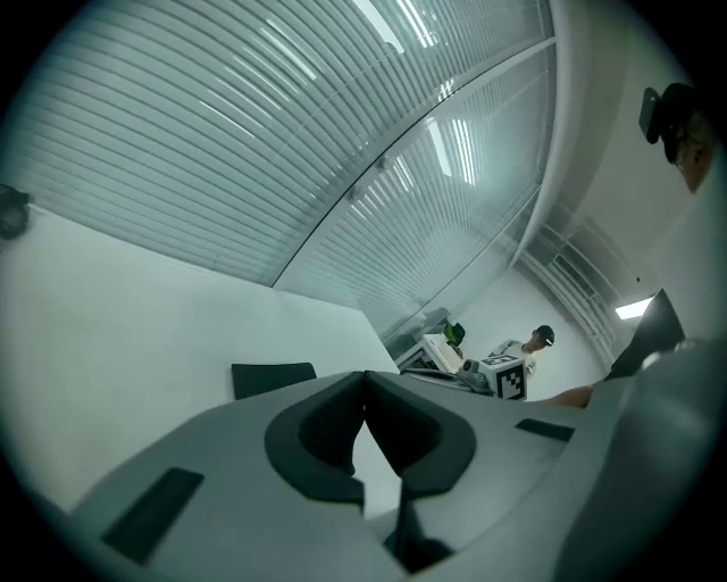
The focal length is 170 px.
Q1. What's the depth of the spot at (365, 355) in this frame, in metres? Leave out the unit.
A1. 0.577

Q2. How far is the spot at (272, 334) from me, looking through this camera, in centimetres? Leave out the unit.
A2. 35.8

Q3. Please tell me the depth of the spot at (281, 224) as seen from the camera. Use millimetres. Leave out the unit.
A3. 384

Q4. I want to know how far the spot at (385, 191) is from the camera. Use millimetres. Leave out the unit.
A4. 464

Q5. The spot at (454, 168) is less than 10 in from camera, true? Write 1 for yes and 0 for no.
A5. 0

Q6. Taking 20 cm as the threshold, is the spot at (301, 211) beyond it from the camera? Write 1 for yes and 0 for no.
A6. 1

